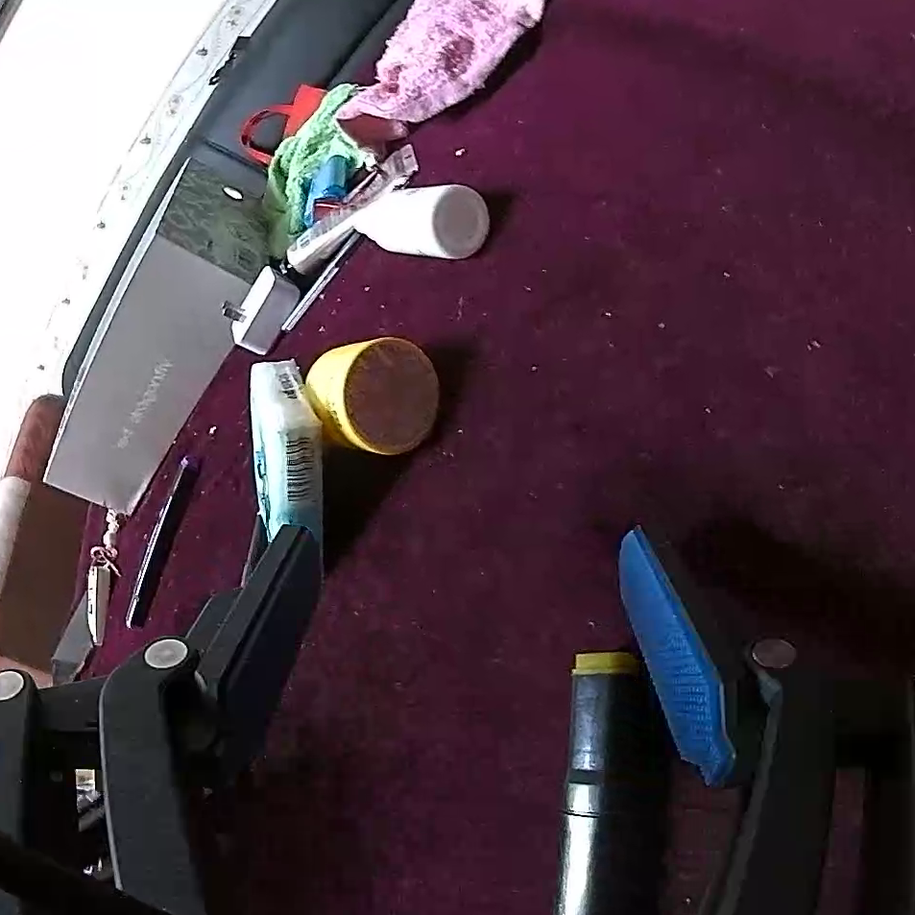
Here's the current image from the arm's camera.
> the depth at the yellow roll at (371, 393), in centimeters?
Looks like 19.2 cm.
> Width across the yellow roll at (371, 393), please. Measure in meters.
It's about 0.042 m across.
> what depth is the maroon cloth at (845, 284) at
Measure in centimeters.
11.4 cm.
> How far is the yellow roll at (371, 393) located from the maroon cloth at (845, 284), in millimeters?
Around 143 mm, point to point.
